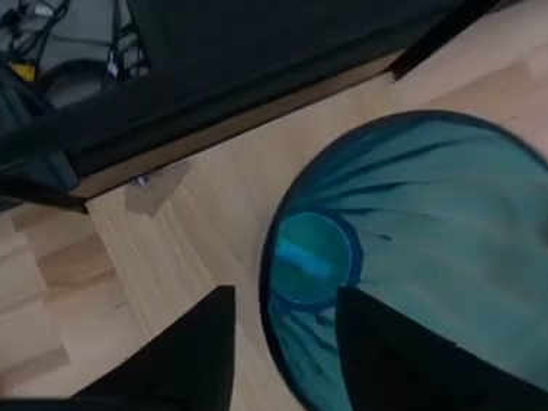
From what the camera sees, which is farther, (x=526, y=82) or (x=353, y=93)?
(x=526, y=82)

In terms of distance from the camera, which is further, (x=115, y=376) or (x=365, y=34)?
(x=365, y=34)

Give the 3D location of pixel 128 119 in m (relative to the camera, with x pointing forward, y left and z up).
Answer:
(0.132, 0.041, 0.024)

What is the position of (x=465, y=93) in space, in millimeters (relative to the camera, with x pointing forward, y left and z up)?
(345, -135, 79)

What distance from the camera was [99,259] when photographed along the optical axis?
302mm

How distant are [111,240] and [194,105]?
0.501 ft

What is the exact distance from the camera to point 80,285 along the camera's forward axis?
0.299 m

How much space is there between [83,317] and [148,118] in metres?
0.211

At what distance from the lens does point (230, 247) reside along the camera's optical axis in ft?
0.893

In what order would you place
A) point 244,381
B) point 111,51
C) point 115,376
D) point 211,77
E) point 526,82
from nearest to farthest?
point 115,376 → point 211,77 → point 244,381 → point 526,82 → point 111,51

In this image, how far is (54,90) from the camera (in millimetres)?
1141

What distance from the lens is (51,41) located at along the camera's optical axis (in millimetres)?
1149

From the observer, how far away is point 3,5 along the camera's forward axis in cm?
113.9

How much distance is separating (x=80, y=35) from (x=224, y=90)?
1187mm

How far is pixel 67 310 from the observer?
0.297 meters

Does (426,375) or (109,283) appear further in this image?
(109,283)

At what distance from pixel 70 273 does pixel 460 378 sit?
0.932 ft

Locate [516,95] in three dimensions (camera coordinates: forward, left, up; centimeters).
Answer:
(35.0, -17.3, 7.9)

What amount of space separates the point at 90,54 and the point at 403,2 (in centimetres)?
116.9

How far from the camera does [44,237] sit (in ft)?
0.979

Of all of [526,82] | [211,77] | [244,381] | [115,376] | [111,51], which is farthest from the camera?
[111,51]

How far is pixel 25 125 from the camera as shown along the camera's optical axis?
12.9 cm

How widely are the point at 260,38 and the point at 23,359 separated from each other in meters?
0.265
